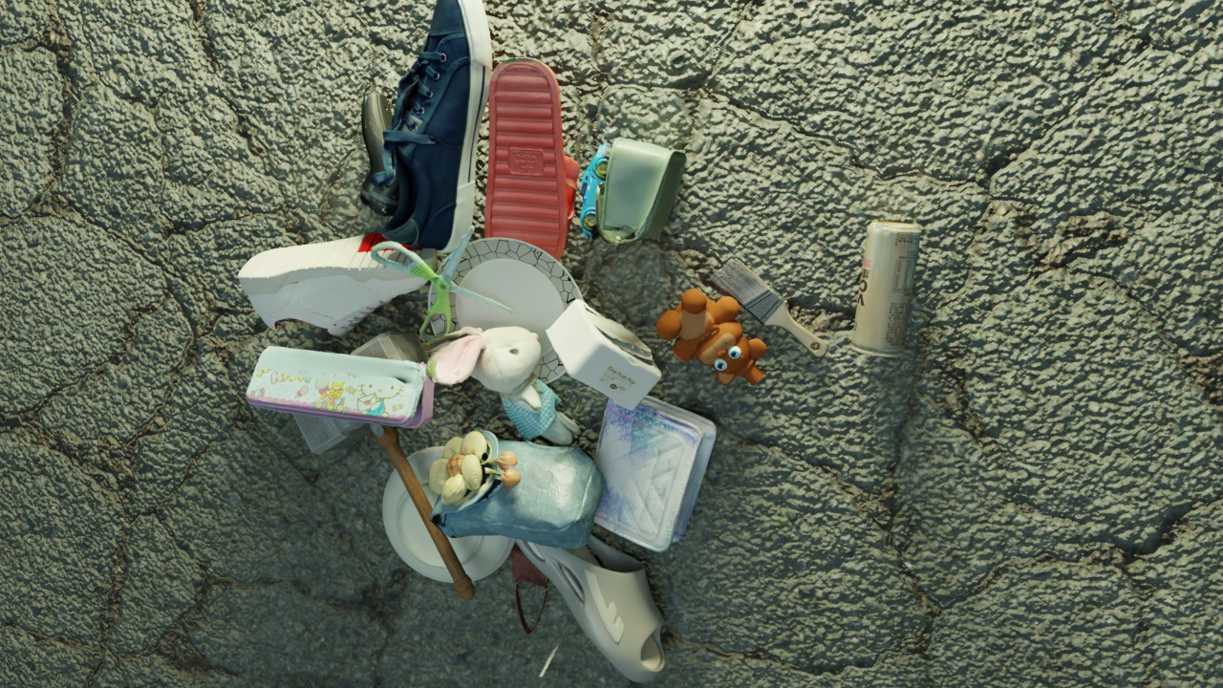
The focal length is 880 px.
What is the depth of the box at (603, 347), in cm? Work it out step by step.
Edges: (552, 323), (653, 386)
True size parallel to the image plane ≈ 13.0 cm
Size in the image = √((653 − 552)² + (386 − 323)²) = 119 px
Distance = focal length × true size / size in the image = 880 × 13.0 / 119 = 96.1 cm
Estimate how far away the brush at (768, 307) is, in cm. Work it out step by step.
Edges: (720, 268), (825, 353)
True size parallel to the image plane ≈ 14.9 cm
Size in the image = √((825 − 720)² + (353 − 268)²) = 135 px
Distance = focal length × true size / size in the image = 880 × 14.9 / 135 = 97.1 cm
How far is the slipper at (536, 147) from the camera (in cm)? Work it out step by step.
Edges: (534, 59), (528, 242)
True size parallel to the image plane ≈ 20.3 cm
Size in the image = √((534 − 528)² + (242 − 59)²) = 183 px
Distance = focal length × true size / size in the image = 880 × 20.3 / 183 = 97.6 cm
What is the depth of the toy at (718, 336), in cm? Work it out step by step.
Edges: (681, 296), (763, 378)
True size parallel to the image plane ≈ 12.6 cm
Size in the image = √((763 − 681)² + (378 − 296)²) = 116 px
Distance = focal length × true size / size in the image = 880 × 12.6 / 116 = 95.6 cm
